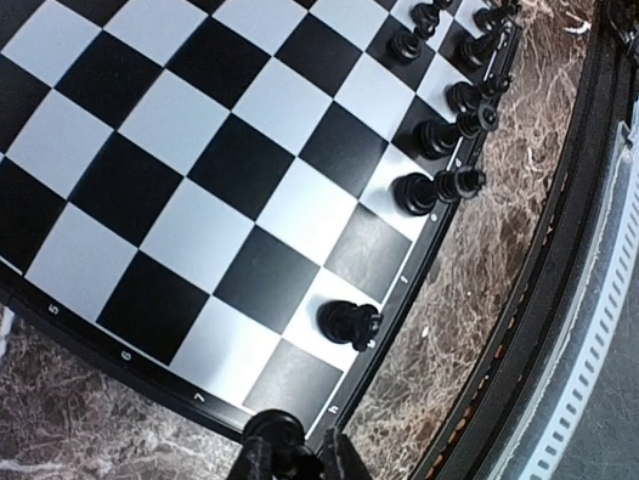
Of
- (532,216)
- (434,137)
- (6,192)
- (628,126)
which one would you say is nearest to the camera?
(6,192)

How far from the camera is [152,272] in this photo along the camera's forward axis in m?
0.14

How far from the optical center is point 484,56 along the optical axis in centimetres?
19.3

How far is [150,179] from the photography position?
0.467 feet

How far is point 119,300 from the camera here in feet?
0.45

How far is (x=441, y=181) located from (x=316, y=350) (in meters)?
0.08

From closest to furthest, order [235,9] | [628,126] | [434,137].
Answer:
[235,9], [434,137], [628,126]

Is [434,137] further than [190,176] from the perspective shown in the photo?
Yes

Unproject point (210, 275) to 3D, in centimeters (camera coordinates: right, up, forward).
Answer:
(-4.0, -1.3, 14.9)

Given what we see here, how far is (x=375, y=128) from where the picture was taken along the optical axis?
17.7 cm

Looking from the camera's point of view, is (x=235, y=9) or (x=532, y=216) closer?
(x=235, y=9)

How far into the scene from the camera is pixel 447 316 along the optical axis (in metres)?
0.21

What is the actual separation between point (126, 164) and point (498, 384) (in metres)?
0.22

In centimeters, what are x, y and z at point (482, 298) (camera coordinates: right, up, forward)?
(9.0, -3.2, 21.7)

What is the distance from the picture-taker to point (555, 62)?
10.27 inches

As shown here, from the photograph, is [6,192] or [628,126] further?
[628,126]

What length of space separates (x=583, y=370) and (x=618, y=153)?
174mm

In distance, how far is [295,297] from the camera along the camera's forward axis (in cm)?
16.0

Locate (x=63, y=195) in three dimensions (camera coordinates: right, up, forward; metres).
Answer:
(-0.092, 0.016, 0.130)

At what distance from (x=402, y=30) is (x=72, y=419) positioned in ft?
0.76

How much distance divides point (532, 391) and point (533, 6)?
26.3 cm

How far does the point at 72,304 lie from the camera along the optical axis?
0.13m

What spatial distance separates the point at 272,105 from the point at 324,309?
3.31 inches
